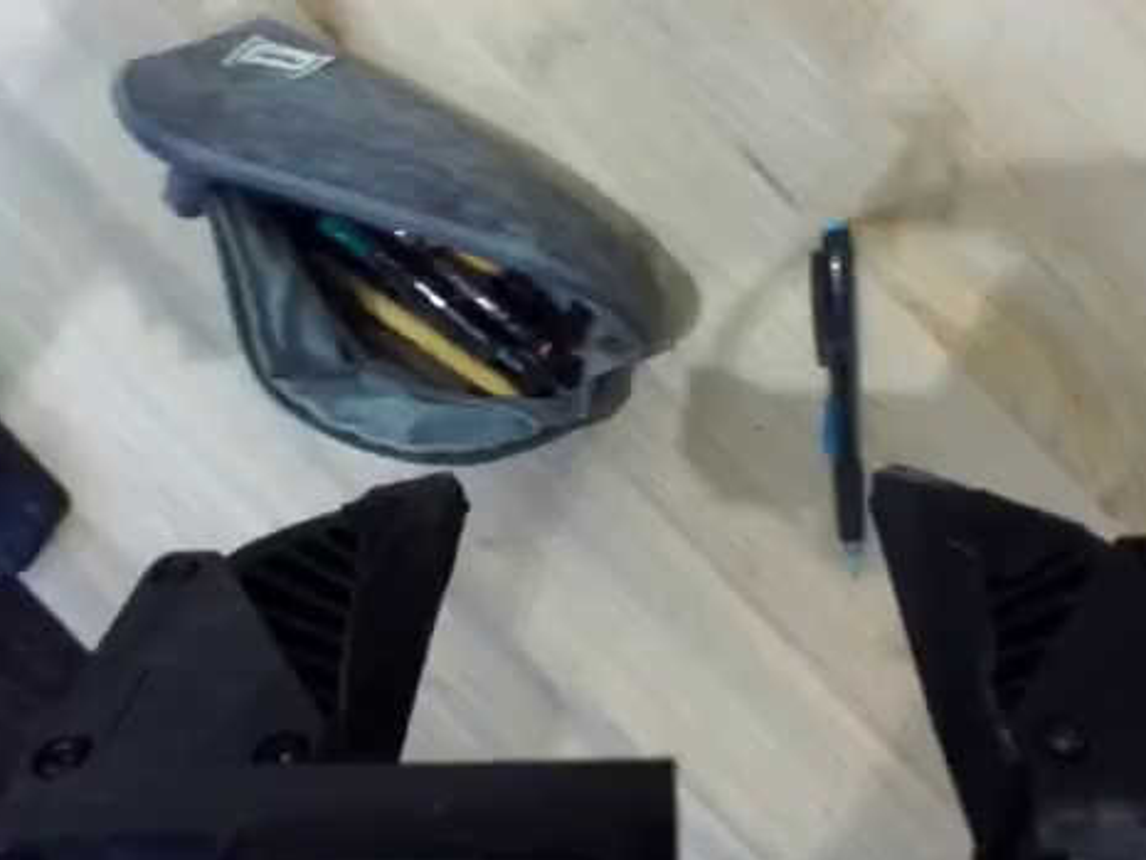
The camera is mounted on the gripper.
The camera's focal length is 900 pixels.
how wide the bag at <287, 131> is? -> around 13.1 cm
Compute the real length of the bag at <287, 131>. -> around 21.2 cm
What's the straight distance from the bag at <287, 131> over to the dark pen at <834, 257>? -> around 20.6 cm
